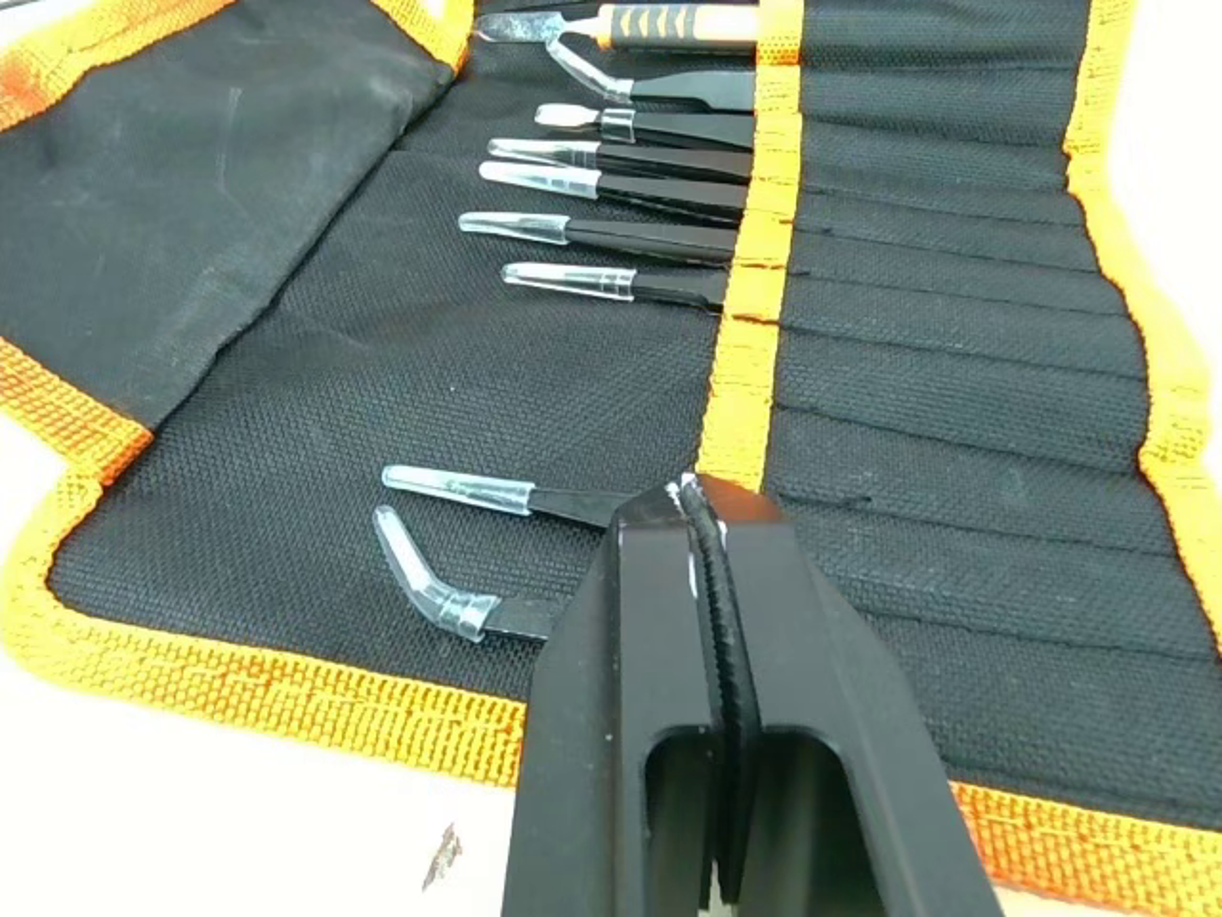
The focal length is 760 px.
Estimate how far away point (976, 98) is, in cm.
17.2
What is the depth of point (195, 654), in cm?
10.0
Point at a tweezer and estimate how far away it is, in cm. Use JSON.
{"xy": [711, 201], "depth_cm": 15.7}
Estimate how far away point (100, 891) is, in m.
0.081
